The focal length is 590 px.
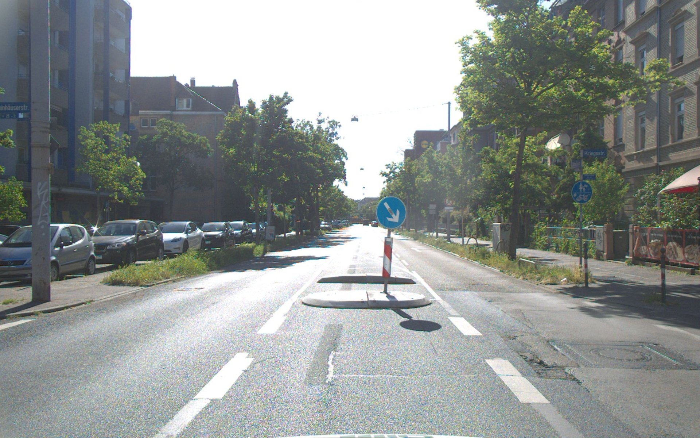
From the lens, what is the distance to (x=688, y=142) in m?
28.4

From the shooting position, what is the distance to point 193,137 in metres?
55.5

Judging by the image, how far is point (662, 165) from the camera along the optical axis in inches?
1217

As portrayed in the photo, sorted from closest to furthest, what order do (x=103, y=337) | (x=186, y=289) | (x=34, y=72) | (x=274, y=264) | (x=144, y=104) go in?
1. (x=103, y=337)
2. (x=34, y=72)
3. (x=186, y=289)
4. (x=274, y=264)
5. (x=144, y=104)

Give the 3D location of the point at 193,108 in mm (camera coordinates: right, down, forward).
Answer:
(-18617, -11641, 67450)

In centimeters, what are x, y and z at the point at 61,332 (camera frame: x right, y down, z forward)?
(-423, 160, 849)

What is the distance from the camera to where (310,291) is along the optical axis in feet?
42.9

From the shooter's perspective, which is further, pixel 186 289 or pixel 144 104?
pixel 144 104

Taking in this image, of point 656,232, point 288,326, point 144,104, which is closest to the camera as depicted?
point 288,326

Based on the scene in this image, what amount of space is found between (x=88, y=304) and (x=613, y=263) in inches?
688

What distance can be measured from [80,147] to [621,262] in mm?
44113

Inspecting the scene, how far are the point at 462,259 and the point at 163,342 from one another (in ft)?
64.5

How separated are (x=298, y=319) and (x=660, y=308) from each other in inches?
265

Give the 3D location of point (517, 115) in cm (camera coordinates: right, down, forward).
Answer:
(480, -282, 1753)

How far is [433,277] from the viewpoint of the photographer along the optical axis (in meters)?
17.1

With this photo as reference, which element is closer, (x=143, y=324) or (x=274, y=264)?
(x=143, y=324)

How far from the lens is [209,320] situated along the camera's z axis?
924 centimetres

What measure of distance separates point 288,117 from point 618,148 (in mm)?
20370

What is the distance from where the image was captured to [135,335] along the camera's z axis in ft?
26.2

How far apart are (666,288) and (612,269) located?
522cm

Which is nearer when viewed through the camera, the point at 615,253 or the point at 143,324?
the point at 143,324

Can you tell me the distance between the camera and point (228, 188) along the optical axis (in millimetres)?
70154

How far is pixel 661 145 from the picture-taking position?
101 ft
